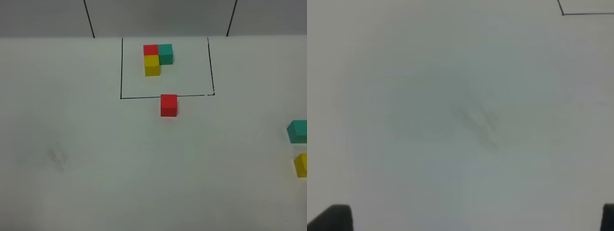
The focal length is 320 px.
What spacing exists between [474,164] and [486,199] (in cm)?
4.0

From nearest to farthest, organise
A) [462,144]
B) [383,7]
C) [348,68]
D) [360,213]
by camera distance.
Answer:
1. [360,213]
2. [462,144]
3. [348,68]
4. [383,7]

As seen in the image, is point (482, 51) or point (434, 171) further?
point (482, 51)

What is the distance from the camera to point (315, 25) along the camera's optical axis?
45.5 centimetres

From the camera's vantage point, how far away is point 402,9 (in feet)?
1.58

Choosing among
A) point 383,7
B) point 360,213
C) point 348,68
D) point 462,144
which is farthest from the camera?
point 383,7

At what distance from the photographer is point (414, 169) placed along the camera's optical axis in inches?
13.69

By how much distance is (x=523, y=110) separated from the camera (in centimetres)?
39.3

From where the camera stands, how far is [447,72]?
1.379 ft

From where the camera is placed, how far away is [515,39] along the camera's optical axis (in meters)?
0.46

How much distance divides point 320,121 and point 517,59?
0.26 m

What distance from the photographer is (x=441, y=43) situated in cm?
44.7

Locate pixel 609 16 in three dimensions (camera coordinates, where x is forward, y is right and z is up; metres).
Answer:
(0.491, 0.230, 0.153)

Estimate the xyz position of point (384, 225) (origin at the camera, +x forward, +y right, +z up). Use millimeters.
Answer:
(317, -73, -106)

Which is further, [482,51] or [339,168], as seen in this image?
[482,51]

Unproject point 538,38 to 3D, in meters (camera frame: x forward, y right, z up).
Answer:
(0.460, 0.113, 0.111)

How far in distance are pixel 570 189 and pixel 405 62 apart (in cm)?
25.6

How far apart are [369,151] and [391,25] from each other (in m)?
0.20

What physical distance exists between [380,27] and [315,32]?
88mm

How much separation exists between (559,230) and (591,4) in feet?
1.18

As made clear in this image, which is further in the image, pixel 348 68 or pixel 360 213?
pixel 348 68

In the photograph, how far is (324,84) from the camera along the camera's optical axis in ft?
1.32

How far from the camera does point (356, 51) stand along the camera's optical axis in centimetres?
43.3
